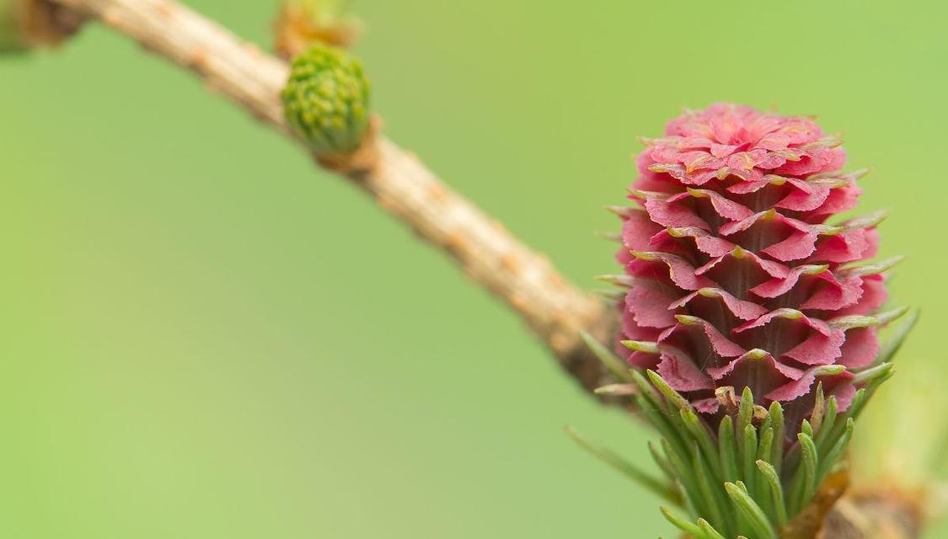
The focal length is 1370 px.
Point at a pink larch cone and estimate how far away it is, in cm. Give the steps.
Pixel: (749, 263)
Endpoints: (712, 106), (789, 433)
Apparent span = sqrt((789 - 712)^2 + (433 - 106)^2) = 336 px
Actual span ≈ 1.5 cm
Depth = focal length * actual span / apparent span = 1370 * 1.5 / 336 = 6.1 cm
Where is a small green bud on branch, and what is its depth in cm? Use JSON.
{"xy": [327, 100], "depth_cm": 7.3}
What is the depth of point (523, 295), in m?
0.077
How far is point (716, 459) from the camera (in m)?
0.063
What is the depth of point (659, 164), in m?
0.060
